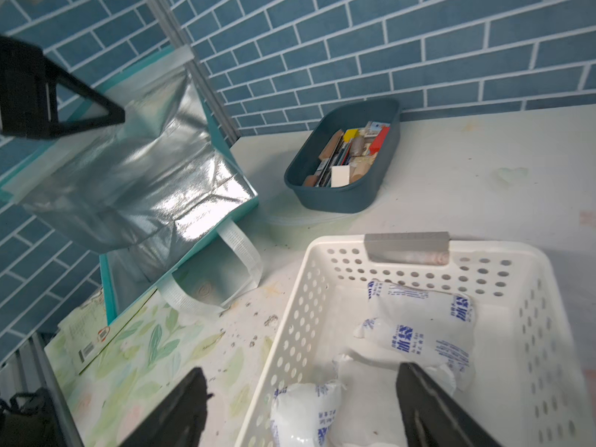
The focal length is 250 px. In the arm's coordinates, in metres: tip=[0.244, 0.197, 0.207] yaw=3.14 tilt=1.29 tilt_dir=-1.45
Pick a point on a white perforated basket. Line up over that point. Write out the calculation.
White perforated basket: pixel (296, 309)
Where the gripper would land: below the image
Error right in the image ≈ -0.056 m
Error up in the image ≈ 0.106 m
Image right, in the arm's axes = (cos(yaw), sin(yaw)) = (cos(3.14), sin(3.14)) = (-1.000, 0.002)
Image up, in the arm's axes = (-sin(yaw), cos(yaw)) = (-0.002, -1.000)
Move = error right × image right + error up × image up = -0.056 × (-1.000, 0.002) + 0.106 × (-0.002, -1.000) = (0.056, -0.106) m
Target = tip + move = (0.244, 0.197) + (0.056, -0.106) = (0.300, 0.091) m
Length of the move = √(0.056² + (-0.106)²) = 0.120 m
Already lined up (within 0.02 m)? 0.120 ≥ 0.02, so no
